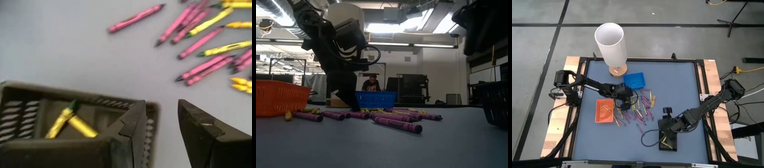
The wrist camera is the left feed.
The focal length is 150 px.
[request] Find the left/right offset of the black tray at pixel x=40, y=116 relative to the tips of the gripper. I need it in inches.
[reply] left: 6
